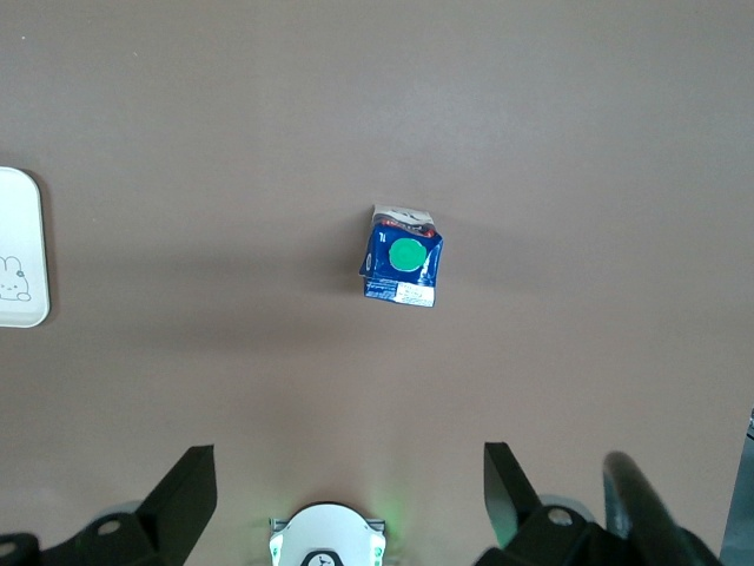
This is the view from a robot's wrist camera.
- The green cap @ (407, 252): nearer than 0.37m to the end effector's fingertips? (yes/no)
- Yes
